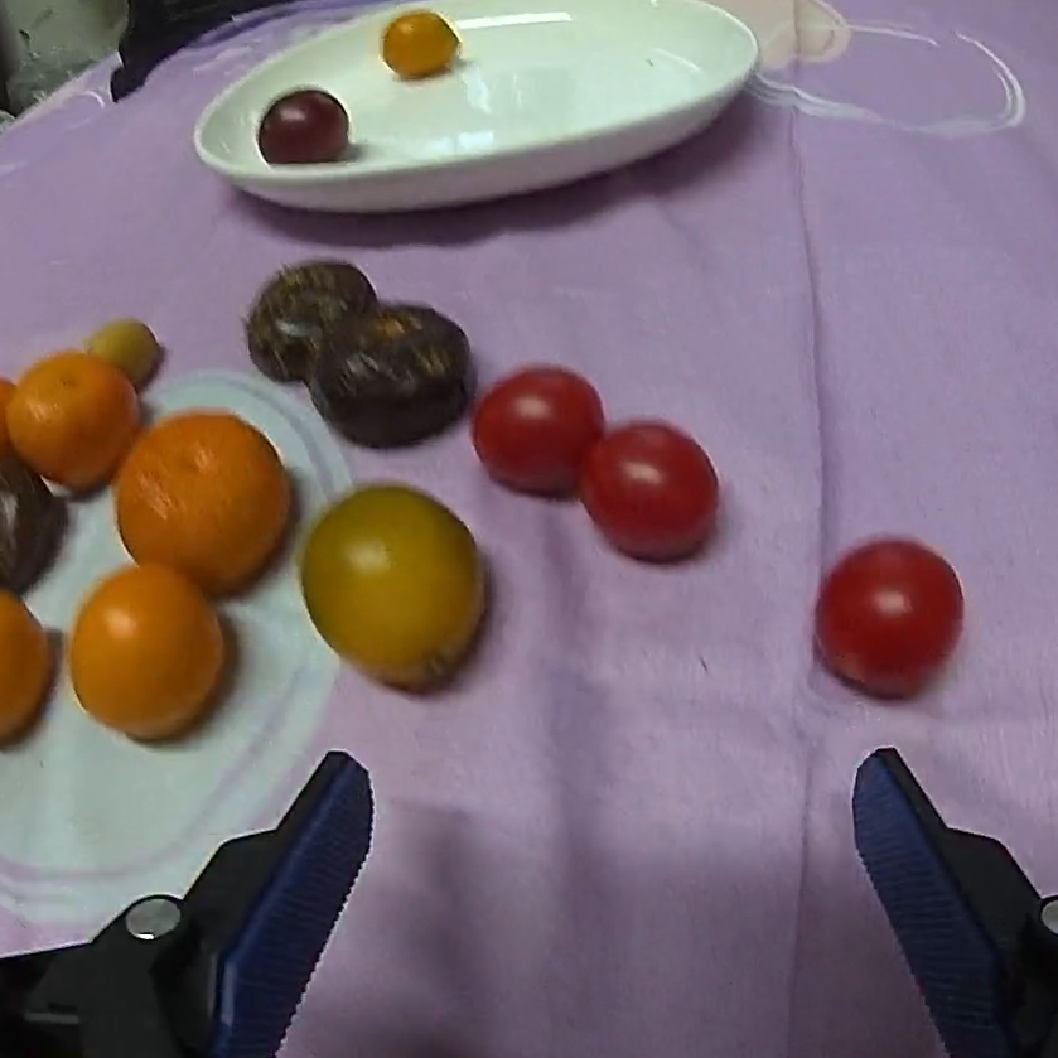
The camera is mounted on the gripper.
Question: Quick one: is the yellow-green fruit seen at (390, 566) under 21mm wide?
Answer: No.

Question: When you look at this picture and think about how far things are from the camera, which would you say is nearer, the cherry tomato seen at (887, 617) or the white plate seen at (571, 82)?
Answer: It looks like the cherry tomato is nearer.

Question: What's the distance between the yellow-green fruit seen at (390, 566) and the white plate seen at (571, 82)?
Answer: About 299mm, straight-line.

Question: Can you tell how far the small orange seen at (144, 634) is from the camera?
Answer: Roughly 137mm from the viewpoint.

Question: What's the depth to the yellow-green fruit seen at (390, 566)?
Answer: Its depth is about 139mm.

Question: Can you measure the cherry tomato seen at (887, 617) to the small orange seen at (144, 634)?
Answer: ~146mm

